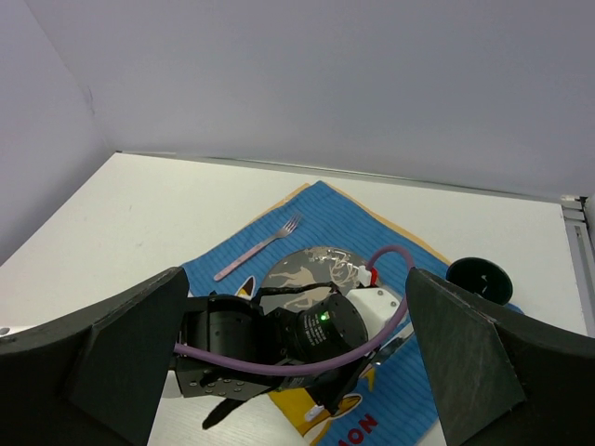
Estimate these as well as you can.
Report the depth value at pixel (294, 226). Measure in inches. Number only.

29.4

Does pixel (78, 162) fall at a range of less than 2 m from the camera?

yes

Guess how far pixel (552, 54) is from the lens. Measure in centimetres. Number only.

56.1

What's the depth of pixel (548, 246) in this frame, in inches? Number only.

25.2

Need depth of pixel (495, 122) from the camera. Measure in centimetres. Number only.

66.9

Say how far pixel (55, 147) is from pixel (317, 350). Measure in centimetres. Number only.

91.3

